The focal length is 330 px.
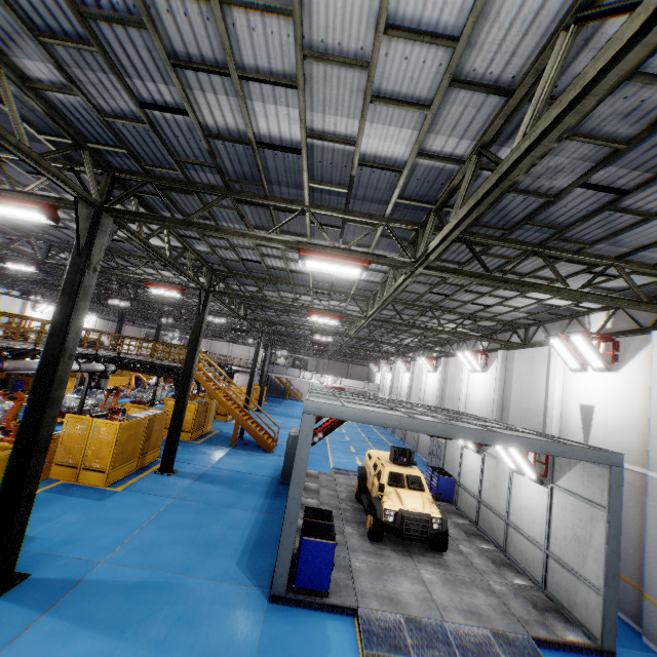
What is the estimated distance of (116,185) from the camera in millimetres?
8703

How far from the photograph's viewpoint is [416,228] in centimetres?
789

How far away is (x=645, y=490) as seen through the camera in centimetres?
884

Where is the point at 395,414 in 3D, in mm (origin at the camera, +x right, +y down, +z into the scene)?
(1820, 2320, 8891)

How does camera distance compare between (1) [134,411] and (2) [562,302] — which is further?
(1) [134,411]

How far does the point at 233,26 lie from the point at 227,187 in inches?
153

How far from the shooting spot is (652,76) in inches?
147

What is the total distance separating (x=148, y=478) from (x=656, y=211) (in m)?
17.0

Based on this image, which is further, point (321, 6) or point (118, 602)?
point (118, 602)

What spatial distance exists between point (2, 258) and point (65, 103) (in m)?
13.5

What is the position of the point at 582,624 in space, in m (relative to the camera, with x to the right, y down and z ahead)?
(6.26, 7.30, 8.09)

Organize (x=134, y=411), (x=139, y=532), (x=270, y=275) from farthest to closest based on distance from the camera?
1. (x=134, y=411)
2. (x=270, y=275)
3. (x=139, y=532)

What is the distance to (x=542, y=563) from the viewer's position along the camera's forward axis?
31.6 ft

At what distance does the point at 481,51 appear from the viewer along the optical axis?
151 inches

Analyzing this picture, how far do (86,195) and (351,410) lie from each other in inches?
302

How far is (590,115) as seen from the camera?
439 centimetres

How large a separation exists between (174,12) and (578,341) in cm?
1320

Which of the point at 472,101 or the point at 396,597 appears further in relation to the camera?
the point at 396,597

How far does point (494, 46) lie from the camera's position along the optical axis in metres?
3.75

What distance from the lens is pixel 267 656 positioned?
6016mm

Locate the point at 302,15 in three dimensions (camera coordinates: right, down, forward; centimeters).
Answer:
(-30, -359, 377)

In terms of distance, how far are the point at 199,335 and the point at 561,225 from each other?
13.5m

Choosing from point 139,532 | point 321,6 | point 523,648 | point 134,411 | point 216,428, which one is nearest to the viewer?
point 321,6
